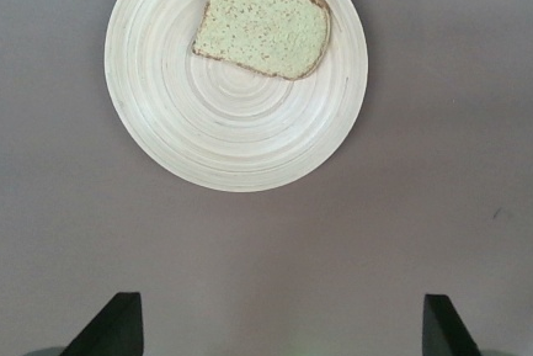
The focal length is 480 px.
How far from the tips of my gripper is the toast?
42.3 centimetres.

